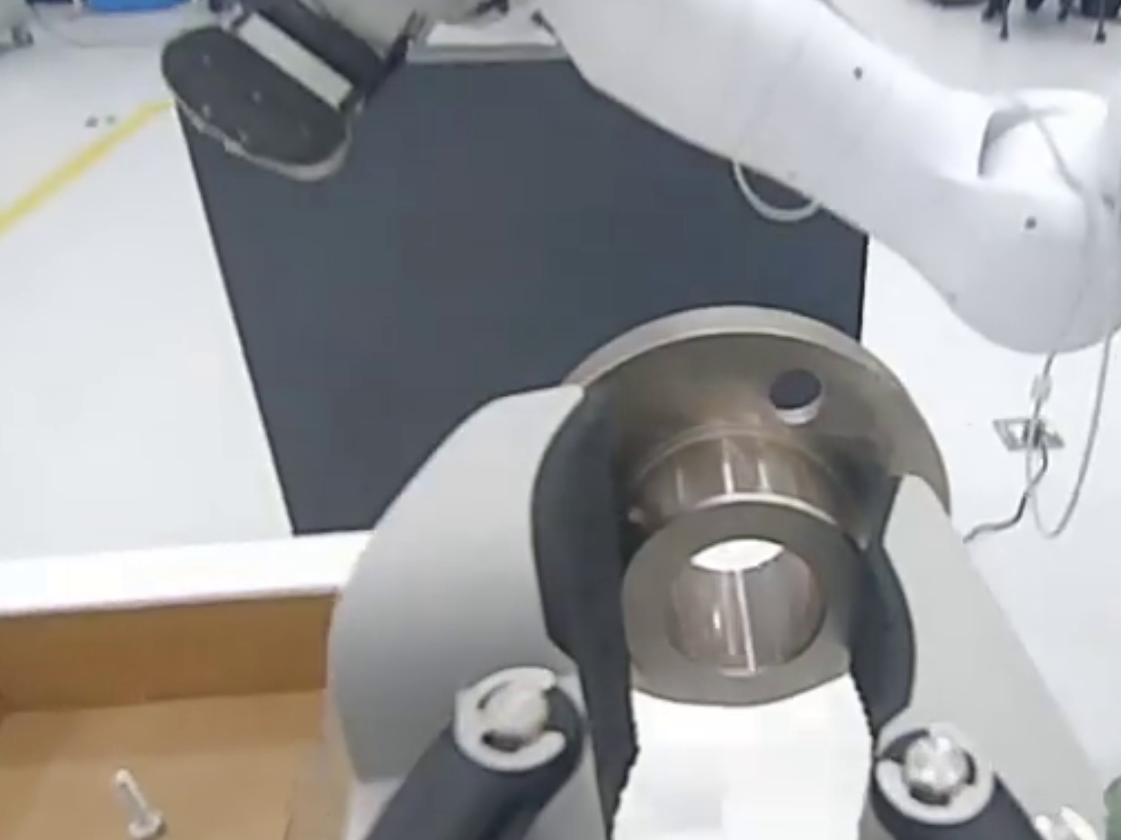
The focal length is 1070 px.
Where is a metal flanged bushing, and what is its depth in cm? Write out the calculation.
Position in the image: (763, 442)
Endpoints: (735, 307), (812, 687)
Size in pixels = sqrt((812 - 735)**2 + (687 - 307)**2) = 388 px
True size ~ 5.0 cm
Distance = focal length * true size / size in pixels = 1070 * 5.0 / 388 = 13.8 cm
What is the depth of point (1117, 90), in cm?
48.9
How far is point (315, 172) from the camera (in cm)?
34.7
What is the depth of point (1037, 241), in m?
0.51
